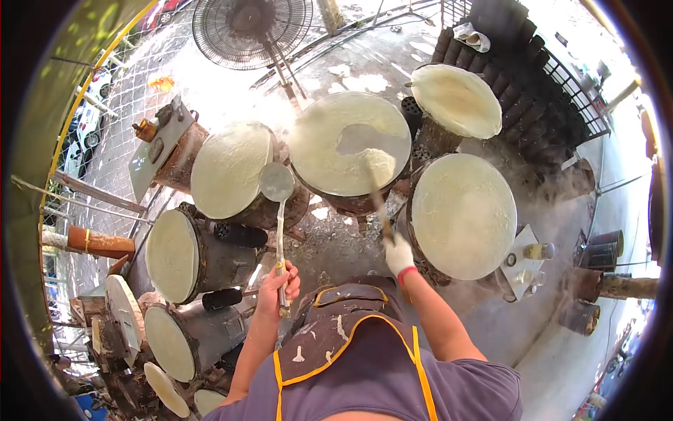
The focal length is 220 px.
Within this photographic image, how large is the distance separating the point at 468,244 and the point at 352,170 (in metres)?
0.419

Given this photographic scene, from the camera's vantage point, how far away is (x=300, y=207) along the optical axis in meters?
1.042

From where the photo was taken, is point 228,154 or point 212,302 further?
point 212,302

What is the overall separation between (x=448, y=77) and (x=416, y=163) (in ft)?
1.438

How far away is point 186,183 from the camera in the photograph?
87.2 centimetres

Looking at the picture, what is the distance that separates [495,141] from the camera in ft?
4.690

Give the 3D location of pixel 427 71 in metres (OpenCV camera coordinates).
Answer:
(0.356, -0.568, 0.665)

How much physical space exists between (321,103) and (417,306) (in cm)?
69.3

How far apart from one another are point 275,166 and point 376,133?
0.344 metres

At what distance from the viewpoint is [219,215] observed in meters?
0.673

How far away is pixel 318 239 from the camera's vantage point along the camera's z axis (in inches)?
57.07

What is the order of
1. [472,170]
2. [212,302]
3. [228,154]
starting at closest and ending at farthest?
[472,170], [228,154], [212,302]

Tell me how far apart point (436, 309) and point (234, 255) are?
2.931 feet

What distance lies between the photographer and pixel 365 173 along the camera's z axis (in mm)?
625

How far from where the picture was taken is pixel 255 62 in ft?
6.807

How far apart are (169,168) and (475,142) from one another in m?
2.018

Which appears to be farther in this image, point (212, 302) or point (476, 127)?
point (212, 302)

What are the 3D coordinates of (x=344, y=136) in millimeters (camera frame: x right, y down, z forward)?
(21, -249, 661)

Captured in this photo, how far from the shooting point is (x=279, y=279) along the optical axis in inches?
15.60

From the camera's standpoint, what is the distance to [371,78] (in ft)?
5.601

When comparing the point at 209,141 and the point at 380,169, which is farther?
the point at 209,141

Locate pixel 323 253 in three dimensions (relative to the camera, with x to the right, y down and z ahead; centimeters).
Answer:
(-10.6, 27.2, 147.0)

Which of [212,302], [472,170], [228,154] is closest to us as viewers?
[472,170]
